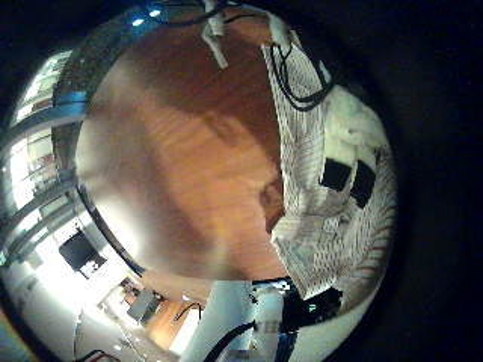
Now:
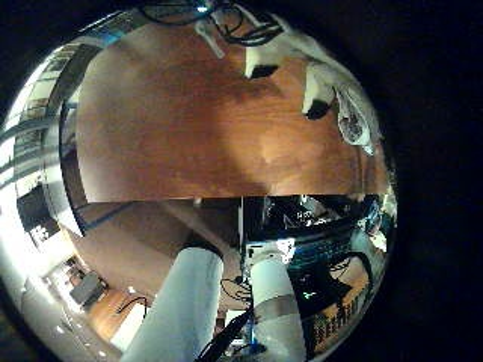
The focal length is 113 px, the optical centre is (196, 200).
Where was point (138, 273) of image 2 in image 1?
[189, 284]
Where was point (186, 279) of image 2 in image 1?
[228, 290]
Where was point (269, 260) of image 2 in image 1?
[268, 294]
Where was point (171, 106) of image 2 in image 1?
[172, 244]
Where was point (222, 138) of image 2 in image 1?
[209, 261]
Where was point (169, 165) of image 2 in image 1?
[187, 267]
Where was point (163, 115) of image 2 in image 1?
[171, 247]
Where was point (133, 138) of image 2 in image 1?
[159, 253]
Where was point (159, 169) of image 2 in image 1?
[182, 268]
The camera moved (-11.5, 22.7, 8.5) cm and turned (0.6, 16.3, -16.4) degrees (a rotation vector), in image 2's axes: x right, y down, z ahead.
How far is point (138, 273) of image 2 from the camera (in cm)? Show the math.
Same point in image 1: (189, 284)
Lens distortion: too large to triangulate
Depth: about 184.5 cm
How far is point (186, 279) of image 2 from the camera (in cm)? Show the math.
Same point in image 1: (228, 290)
Lens distortion: too large to triangulate
Depth: about 72.4 cm
